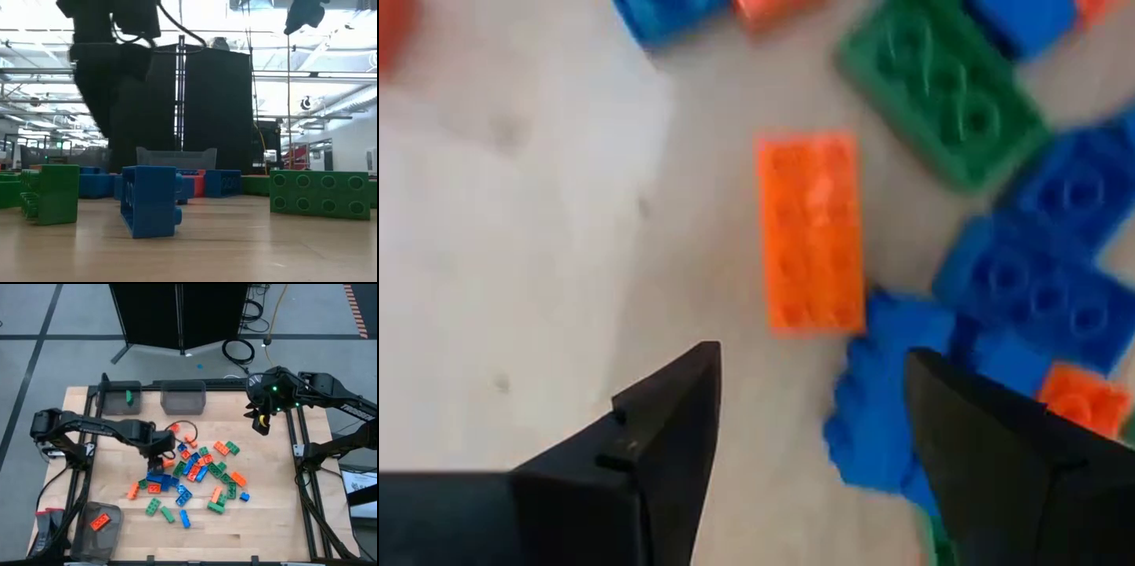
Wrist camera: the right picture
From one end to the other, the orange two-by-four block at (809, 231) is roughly 62 millimetres.
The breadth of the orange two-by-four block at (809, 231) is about 32 millimetres.
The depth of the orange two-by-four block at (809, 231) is 161 millimetres.
